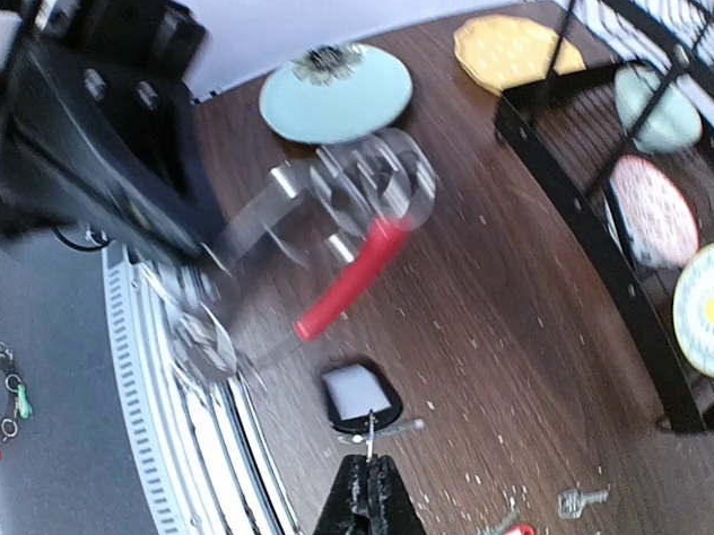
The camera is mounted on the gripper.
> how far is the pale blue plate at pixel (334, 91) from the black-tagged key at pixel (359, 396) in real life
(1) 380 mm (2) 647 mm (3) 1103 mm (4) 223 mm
1
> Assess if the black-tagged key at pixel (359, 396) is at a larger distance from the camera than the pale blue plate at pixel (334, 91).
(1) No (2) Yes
1
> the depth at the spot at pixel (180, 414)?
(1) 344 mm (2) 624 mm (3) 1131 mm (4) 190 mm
1
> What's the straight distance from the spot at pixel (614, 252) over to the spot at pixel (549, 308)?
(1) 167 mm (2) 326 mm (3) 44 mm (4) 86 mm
4
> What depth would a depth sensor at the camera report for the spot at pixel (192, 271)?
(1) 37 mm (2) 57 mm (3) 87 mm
3
